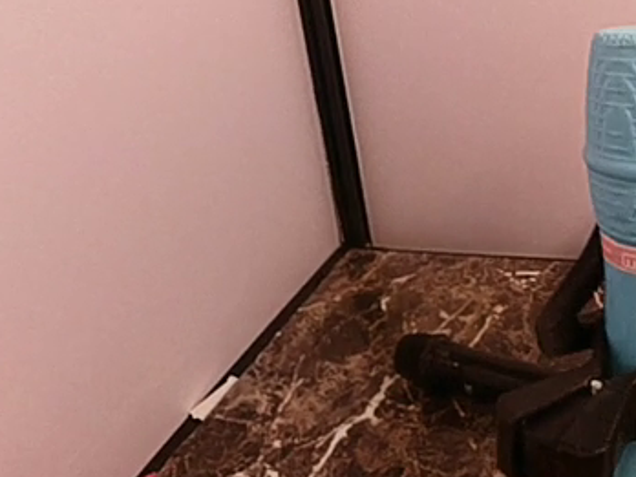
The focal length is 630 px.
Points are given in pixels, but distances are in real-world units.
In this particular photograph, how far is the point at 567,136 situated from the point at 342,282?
1.021 ft

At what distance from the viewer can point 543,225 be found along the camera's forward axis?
2.430 feet

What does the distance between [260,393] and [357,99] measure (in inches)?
15.83

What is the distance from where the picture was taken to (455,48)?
693 millimetres

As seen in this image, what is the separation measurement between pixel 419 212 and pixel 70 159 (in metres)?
0.48

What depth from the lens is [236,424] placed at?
0.54m

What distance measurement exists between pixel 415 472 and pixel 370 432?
0.06 metres

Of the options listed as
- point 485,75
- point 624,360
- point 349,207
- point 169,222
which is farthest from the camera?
point 349,207

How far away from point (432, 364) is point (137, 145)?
0.31m

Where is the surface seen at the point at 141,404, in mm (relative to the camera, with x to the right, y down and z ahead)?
(-159, 145, 532)

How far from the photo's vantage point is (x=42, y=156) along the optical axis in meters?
0.44

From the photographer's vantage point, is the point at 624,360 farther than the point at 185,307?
No

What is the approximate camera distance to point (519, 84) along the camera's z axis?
0.68 meters

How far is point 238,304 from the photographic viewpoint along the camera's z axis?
65.9 centimetres

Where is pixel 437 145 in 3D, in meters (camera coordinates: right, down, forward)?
(0.147, -0.116, 0.762)

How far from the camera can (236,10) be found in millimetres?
630

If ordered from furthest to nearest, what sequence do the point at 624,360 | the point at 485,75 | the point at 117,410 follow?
the point at 485,75, the point at 117,410, the point at 624,360

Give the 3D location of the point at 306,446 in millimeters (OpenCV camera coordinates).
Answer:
(-12, 169, 493)

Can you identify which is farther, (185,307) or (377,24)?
(377,24)

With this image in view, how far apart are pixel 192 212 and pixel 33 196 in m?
0.18

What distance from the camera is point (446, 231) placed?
0.81 meters

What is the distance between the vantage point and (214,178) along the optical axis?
24.41 inches

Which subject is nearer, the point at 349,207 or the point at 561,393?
the point at 561,393
